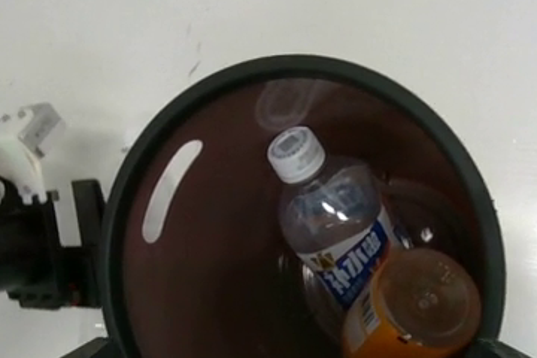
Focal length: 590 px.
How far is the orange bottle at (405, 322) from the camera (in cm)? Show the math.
Actual span: about 6.1 cm
Edge pixels: (362, 291), (450, 355)
Span in pixels = sqrt((450 - 362)^2 + (355 - 291)^2) = 109 px
Distance = focal length * actual span / span in pixels = 590 * 6.1 / 109 = 33.0 cm
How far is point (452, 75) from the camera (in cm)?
47.6
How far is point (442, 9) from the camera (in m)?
0.479
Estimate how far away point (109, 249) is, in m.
0.294
